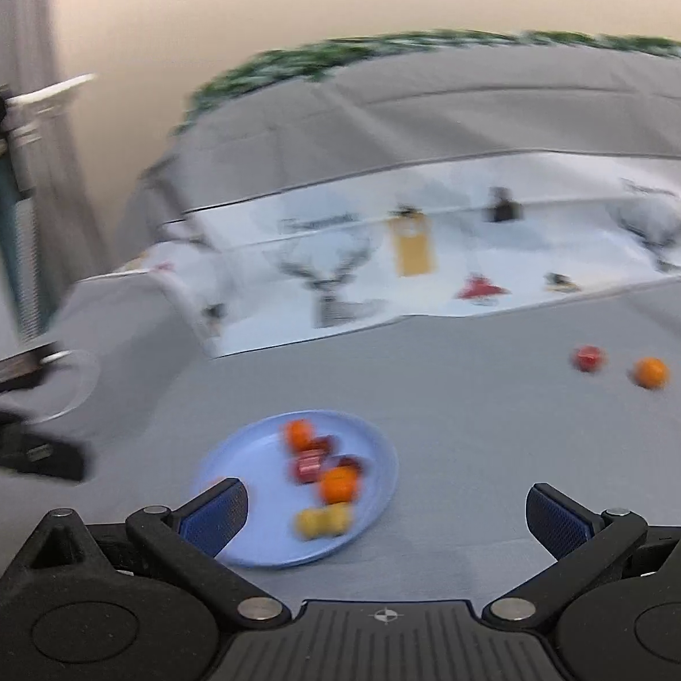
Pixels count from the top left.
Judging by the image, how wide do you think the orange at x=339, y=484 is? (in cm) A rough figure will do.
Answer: The orange at x=339, y=484: about 3 cm.
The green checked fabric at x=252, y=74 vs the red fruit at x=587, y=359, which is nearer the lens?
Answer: The red fruit, by the look of it.
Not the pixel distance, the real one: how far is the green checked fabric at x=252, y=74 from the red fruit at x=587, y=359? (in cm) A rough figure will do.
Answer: Roughly 79 cm in a straight line.
